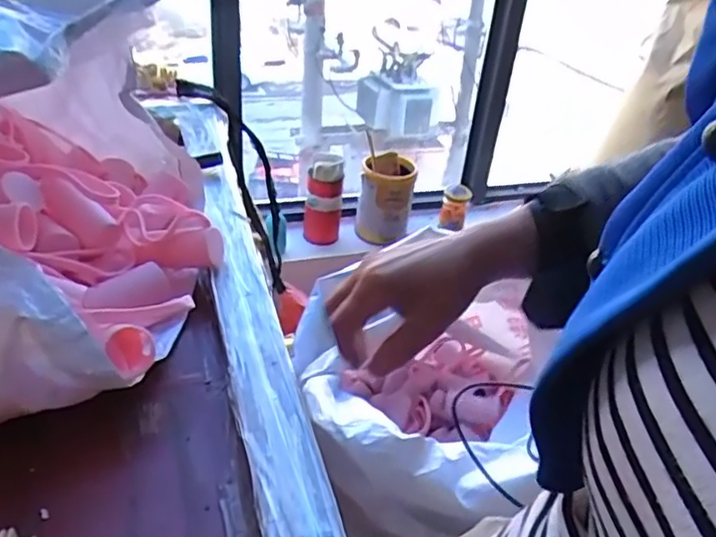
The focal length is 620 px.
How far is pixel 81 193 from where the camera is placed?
44.1cm

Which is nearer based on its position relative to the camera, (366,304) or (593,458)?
(593,458)

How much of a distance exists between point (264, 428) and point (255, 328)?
91 mm

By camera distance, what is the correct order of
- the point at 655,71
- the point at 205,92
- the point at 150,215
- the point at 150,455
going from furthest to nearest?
the point at 655,71
the point at 205,92
the point at 150,215
the point at 150,455

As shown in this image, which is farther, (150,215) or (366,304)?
(150,215)

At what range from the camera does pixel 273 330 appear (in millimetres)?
440

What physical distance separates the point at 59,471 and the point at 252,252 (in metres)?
0.226

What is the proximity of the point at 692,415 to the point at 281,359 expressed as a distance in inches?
11.17

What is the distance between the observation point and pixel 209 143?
0.645 meters

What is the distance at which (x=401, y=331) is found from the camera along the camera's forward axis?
1.298 feet

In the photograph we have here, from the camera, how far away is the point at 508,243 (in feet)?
1.282

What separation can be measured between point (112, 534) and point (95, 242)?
213 millimetres

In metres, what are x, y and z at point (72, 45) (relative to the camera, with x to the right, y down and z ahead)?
(-0.176, -0.138, 0.384)

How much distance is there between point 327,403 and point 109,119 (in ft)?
1.024

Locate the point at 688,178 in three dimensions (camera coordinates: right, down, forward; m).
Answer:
(0.123, -0.033, 0.229)

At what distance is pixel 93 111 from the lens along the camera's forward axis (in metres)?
0.536

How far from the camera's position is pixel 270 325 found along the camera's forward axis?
1.454ft

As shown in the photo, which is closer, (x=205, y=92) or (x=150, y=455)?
(x=150, y=455)

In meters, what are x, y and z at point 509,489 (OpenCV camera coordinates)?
(0.120, 0.174, 0.486)

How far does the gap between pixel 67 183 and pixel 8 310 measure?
14.3cm

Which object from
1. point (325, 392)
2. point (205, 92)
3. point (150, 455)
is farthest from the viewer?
point (205, 92)

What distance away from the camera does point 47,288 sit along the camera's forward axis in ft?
1.138

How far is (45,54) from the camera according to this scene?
0.357 m
